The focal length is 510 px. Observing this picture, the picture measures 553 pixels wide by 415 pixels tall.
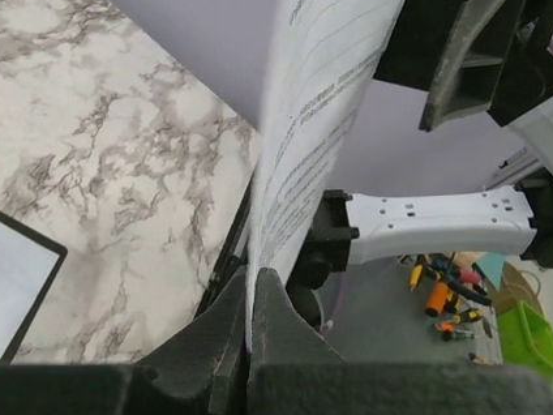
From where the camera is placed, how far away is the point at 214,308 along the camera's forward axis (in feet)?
0.356

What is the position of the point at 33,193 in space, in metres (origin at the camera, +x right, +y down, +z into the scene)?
(-0.227, -0.013, 0.476)

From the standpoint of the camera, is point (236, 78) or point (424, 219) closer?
point (424, 219)

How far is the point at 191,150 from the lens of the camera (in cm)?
66.5

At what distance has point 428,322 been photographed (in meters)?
0.839

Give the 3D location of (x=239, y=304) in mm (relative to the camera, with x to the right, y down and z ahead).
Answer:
(-8, 21, 111)

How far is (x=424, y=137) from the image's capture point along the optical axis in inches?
31.38

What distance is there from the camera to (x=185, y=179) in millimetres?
628

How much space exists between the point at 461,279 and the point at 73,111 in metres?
0.712

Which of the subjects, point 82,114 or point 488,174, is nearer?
point 82,114

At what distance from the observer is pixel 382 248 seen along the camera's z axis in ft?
1.724

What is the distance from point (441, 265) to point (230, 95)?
478 mm

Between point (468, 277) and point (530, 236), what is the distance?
46.0cm

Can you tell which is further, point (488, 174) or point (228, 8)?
point (488, 174)

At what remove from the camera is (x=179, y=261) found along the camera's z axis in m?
0.553

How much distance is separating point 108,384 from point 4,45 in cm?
61.1

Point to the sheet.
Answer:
(342, 65)

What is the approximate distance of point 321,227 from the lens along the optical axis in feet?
1.681
